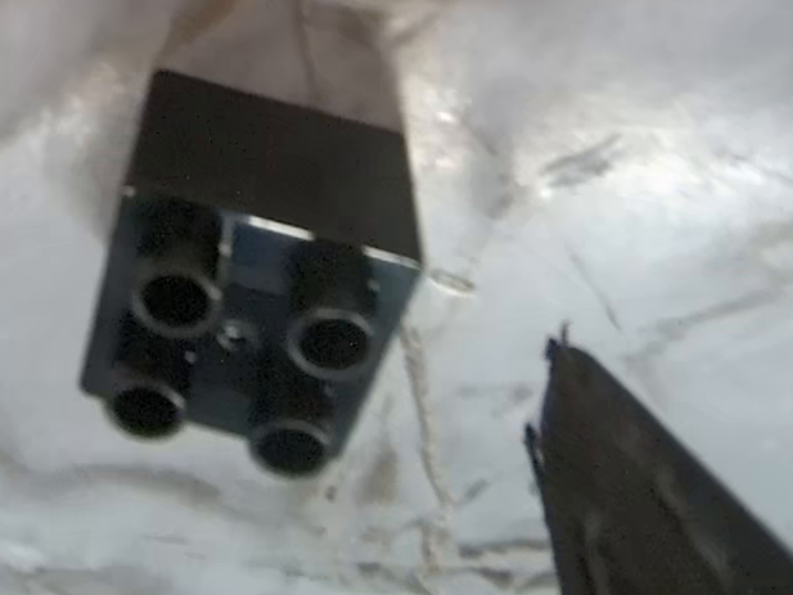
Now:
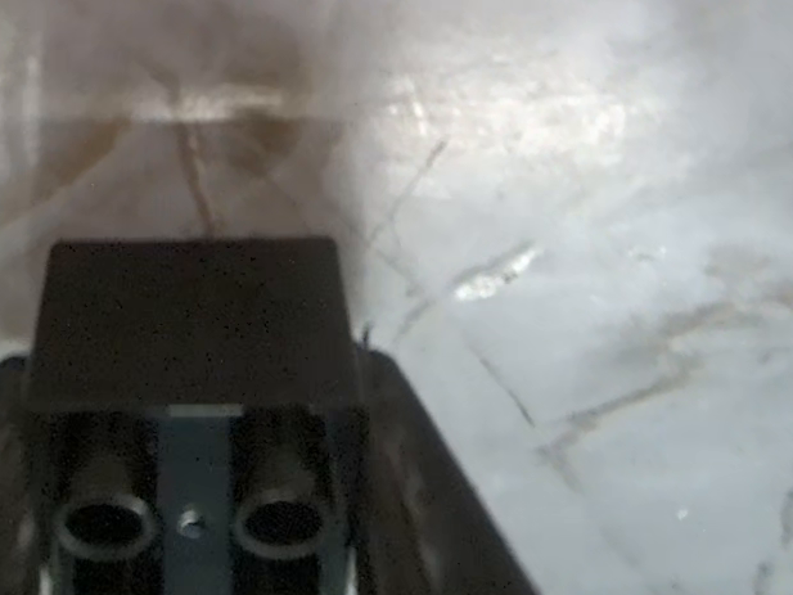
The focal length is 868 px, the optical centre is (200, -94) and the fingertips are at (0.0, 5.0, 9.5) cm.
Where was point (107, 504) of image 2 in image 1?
[186, 278]
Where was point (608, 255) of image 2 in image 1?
[701, 154]
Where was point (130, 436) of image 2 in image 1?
[209, 233]
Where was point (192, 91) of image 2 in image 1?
out of view
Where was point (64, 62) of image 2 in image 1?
out of view
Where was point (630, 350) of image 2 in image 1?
[720, 258]
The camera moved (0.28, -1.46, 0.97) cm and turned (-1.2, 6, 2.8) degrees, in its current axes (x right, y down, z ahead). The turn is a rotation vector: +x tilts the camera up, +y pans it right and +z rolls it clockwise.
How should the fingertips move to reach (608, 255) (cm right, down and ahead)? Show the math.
Same point in image 1: (701, 154)
Lens distortion: small
Corrected for the turn = (701, 154) rotated by (1.2, -6, -2.8) degrees = (594, 101)
Shift in y = 101 - 255 = -154 px
Pixels from centre = 101 - (-94) = 195 px
Depth = (focal length * move down - pixels from centre * move ahead) / shift = (868 * (-1.46) - 195 * 0.97) / (-154) = (-1267.28 - 189.15) / (-154) = -1456.43 / (-154) = 9.5 cm
Right of the camera ~ 4.5 cm
Down from the camera ~ 3.6 cm
From the fingertips = (right, down, depth) - fingertips = (4.5, 3.6, 9.5) - (0.0, 5.0, 9.5) = (4.5, -1.4, 0.0) cm
Is that point where the fingertips would close? maybe
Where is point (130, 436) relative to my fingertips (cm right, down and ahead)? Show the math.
Same point in image 1: (209, 233)
Lens distortion: small
Corrected for the turn = (209, 233) rotated by (1.2, -6, -2.8) degrees = (134, 215)
Shift in y = 215 - 436 = -221 px
Pixels from centre = 215 - (-94) = 309 px
Depth = (focal length * move down - pixels from centre * move ahead) / shift = (868 * (-1.46) - 309 * 0.97) / (-221) = (-1267.28 - 299.73) / (-221) = -1567.01 / (-221) = 7.1 cm
Right of the camera ~ -0.6 cm
Down from the camera ~ 4.0 cm
From the fingertips = (right, down, depth) - fingertips = (-0.6, 4.0, 7.1) - (0.0, 5.0, 9.5) = (-0.6, -1.0, -2.4) cm
Is that point where the fingertips would close? no
